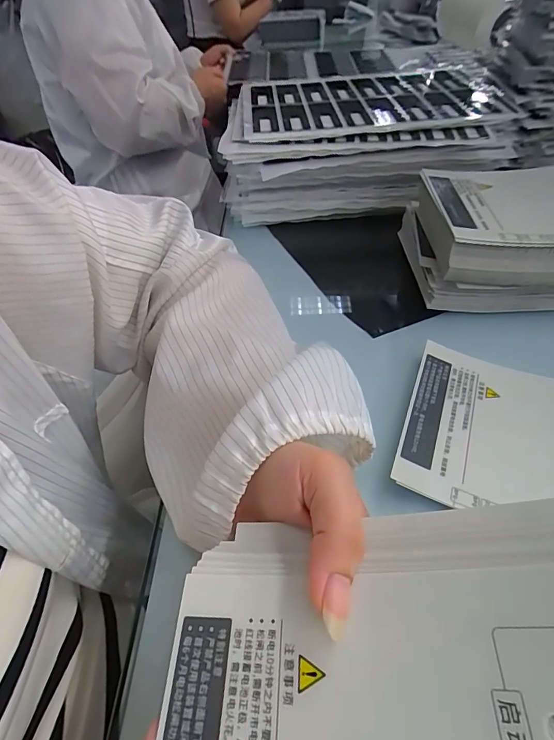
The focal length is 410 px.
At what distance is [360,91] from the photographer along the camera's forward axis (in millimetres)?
493

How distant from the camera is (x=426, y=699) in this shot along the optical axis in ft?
0.431

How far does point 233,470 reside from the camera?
0.649ft

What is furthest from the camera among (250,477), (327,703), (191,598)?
(250,477)

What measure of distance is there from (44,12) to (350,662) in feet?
3.226

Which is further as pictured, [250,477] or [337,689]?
[250,477]

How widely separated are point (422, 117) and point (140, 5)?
62.8 centimetres

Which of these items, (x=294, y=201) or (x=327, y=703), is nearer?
(x=327, y=703)

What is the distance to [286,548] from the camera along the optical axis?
18.0 cm

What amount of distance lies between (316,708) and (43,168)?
293 mm

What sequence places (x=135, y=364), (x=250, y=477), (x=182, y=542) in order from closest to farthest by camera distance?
(x=250, y=477), (x=182, y=542), (x=135, y=364)

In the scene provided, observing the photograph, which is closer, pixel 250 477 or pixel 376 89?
pixel 250 477

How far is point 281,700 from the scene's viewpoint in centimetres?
14.4

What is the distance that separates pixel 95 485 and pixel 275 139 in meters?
0.364

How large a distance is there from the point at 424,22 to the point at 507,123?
2.881 ft

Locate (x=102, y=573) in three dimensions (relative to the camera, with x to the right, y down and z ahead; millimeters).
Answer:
(-123, 143, 289)

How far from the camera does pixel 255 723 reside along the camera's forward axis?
0.466ft

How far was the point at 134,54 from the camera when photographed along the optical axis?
70.5 centimetres

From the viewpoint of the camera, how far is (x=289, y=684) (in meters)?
0.146

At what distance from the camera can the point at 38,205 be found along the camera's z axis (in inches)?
9.00

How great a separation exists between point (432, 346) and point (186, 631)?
254mm

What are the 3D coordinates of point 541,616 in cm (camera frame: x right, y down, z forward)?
(8.3, 7.7, 12.9)

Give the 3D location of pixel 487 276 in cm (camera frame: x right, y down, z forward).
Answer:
(16.8, -7.5, 32.7)
